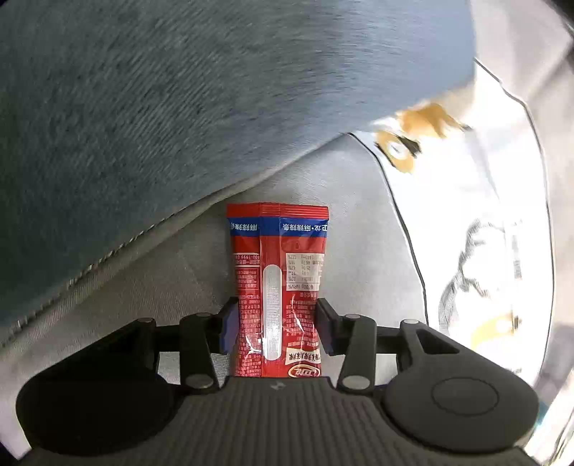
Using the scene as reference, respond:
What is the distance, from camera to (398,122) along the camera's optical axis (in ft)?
0.966

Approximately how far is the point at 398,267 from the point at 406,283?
2.6 centimetres

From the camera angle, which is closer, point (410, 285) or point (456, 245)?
point (410, 285)

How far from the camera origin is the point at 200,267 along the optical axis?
166mm

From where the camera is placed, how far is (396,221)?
25.8 cm

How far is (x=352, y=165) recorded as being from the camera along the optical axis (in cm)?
22.9

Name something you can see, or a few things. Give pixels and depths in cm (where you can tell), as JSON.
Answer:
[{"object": "white paper bag", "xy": [466, 222], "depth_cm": 33.8}, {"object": "blue denim-like fabric panel", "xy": [179, 107]}, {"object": "red snack packet", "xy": [278, 290], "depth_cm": 13.8}]

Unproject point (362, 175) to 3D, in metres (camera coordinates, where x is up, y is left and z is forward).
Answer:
(0.059, -0.076, 0.231)

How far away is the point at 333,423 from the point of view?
0.047 metres

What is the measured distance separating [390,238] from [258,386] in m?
0.226

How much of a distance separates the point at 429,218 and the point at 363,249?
0.133 metres

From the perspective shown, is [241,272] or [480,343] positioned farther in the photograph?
[480,343]

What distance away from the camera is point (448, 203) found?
1.103ft

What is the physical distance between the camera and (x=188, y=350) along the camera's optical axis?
73 millimetres

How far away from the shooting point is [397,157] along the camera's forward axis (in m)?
0.270

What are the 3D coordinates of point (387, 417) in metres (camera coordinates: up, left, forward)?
(-0.041, -0.025, 0.048)

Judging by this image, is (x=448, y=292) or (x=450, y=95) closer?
(x=450, y=95)

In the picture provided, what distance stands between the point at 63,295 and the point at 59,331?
0.024m
